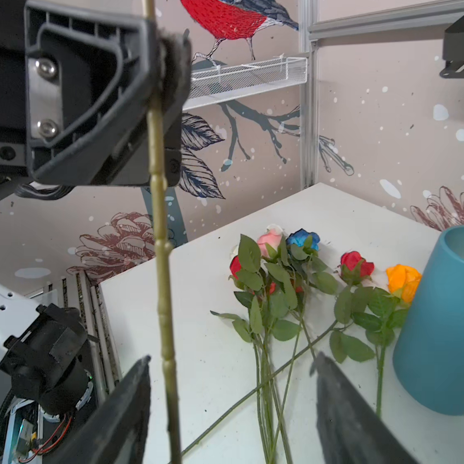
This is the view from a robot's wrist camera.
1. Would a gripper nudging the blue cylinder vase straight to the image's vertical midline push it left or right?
left
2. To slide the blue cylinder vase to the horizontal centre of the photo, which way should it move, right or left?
left
